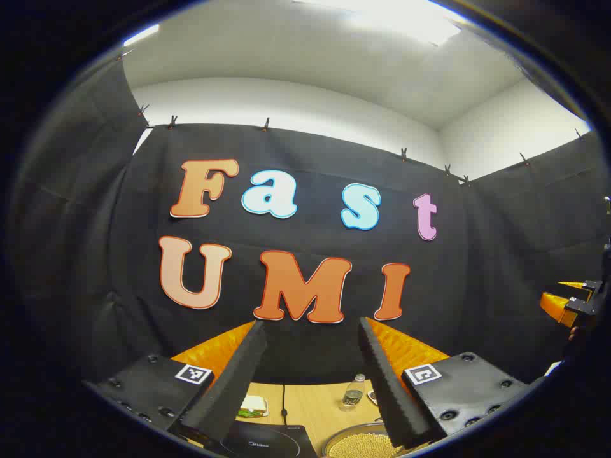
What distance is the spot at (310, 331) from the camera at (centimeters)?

68

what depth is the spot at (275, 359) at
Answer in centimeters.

64

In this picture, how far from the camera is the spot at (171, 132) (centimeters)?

76

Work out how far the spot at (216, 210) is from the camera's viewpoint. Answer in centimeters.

72

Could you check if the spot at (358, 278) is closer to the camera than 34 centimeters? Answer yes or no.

No

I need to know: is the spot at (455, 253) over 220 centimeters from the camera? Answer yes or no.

No

